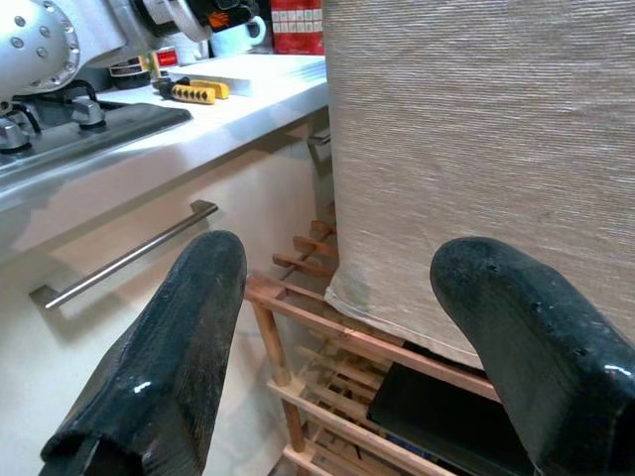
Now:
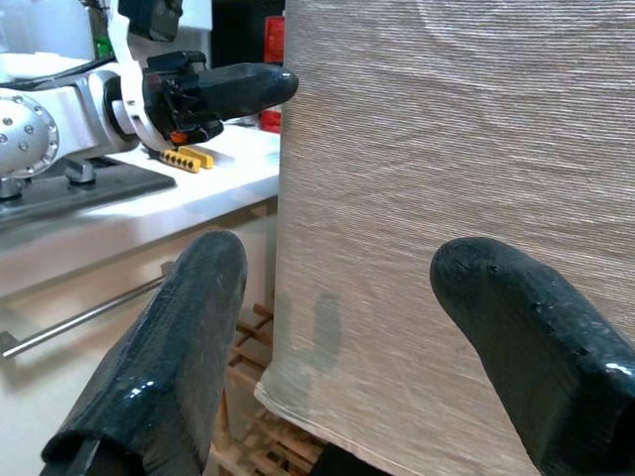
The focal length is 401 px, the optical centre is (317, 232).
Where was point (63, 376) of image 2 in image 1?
[113, 325]
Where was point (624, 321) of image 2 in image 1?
out of view
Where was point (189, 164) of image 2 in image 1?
[202, 95]
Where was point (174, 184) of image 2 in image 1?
[190, 117]
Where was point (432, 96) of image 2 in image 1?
out of view
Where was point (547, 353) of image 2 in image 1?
on the gripper
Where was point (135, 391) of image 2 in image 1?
on the gripper
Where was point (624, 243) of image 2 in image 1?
out of view
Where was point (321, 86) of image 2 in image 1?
out of view
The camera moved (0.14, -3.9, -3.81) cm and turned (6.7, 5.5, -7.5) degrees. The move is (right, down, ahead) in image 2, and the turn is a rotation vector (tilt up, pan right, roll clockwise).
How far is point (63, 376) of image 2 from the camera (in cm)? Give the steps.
Same point in image 1: (113, 325)
Lens distortion: small
Without the rotation = (113, 325) rotated by (-6.7, -5.5, 7.5) degrees = (39, 350)
Shift in y = 350 - 376 = -26 px
Pixels from centre = 350 - 232 = 118 px
Depth = (focal length * move down - pixels from centre * move ahead) / shift = (401 * (-3.9) - 118 * (-3.81)) / (-26) = (-1563.9 - (-449.58)) / (-26) = -1114.32 / (-26) = 42.9 cm
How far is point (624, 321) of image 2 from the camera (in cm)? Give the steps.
Same point in image 1: out of view, so can't triangulate
Estimated depth ≈ 22.5 cm
